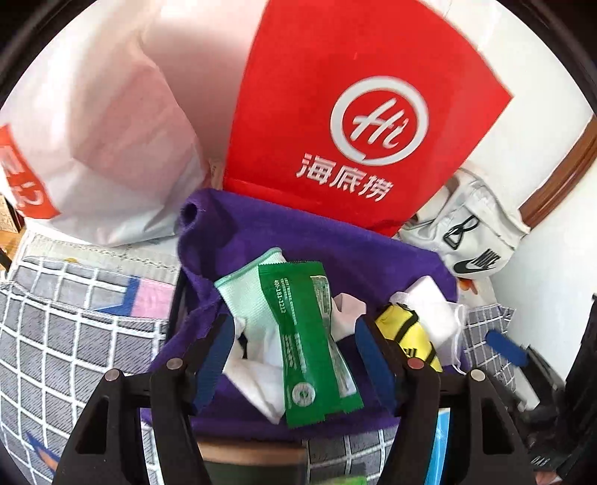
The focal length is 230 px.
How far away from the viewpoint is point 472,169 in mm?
215

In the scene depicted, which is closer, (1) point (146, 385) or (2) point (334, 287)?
(1) point (146, 385)

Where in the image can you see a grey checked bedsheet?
(56, 336)

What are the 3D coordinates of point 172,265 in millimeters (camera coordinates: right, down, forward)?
(-116, 6, 197)

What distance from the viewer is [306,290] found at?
6.82 inches

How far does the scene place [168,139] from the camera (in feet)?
0.45

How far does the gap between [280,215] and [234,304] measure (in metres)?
0.10

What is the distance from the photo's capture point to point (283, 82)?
12.7 cm

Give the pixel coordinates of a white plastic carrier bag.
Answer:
[112, 142]

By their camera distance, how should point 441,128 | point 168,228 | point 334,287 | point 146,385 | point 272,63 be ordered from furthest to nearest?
point 334,287 > point 168,228 > point 441,128 > point 272,63 > point 146,385

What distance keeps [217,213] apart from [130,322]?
0.13 m

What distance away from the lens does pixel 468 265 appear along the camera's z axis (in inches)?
12.12

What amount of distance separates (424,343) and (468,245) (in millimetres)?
182

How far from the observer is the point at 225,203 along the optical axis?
0.691 ft

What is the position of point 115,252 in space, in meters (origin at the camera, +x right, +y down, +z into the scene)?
(-0.176, -0.007, 0.175)

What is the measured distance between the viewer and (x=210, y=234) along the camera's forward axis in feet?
0.62

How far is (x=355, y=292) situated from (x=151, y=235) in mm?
220

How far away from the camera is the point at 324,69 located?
4.61 inches

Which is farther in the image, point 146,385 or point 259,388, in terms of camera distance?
point 259,388
